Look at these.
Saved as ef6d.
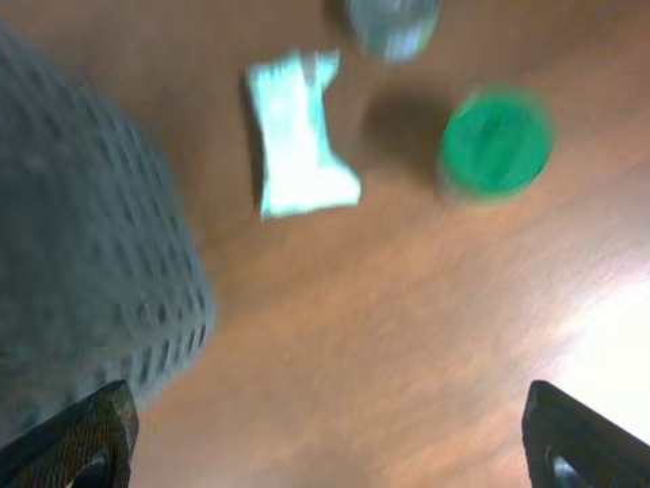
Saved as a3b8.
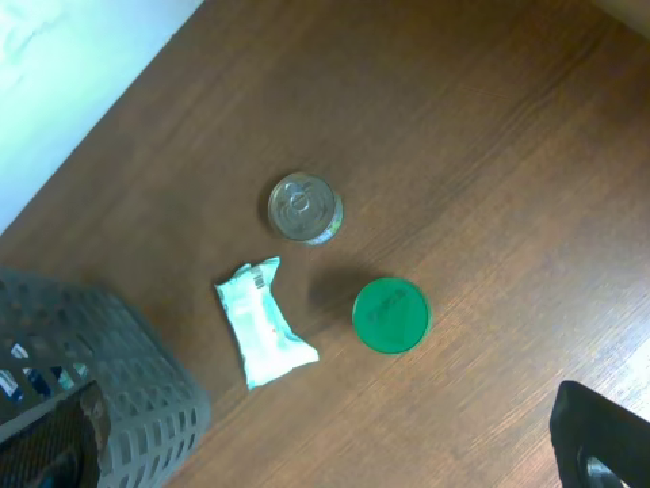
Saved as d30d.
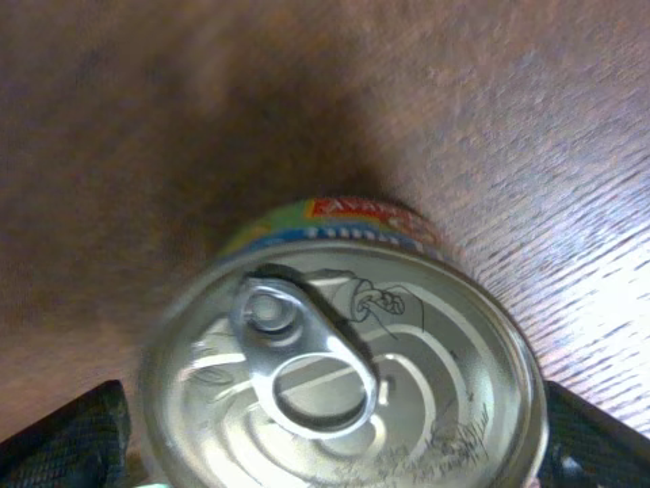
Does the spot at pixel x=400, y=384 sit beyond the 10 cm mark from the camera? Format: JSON {"value": false}
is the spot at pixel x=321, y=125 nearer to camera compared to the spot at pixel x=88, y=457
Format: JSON {"value": false}
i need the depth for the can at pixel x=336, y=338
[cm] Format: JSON {"value_cm": 7.6}
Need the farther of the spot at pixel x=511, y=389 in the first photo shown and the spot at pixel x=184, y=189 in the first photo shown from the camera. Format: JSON {"value": "spot at pixel x=184, y=189 in the first photo shown"}
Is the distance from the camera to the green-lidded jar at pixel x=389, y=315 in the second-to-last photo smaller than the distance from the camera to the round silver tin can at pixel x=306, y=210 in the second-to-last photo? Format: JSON {"value": true}
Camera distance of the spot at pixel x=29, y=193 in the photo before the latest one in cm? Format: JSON {"value_cm": 60.6}
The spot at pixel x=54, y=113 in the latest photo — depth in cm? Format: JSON {"value_cm": 9.7}
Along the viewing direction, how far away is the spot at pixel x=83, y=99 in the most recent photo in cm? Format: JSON {"value_cm": 9.5}
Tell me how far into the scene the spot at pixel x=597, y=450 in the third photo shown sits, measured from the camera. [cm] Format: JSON {"value_cm": 6.5}
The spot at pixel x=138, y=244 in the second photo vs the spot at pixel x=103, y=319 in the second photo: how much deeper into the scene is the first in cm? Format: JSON {"value_cm": 9.0}
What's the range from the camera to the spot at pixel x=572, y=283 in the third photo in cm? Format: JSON {"value_cm": 10.3}
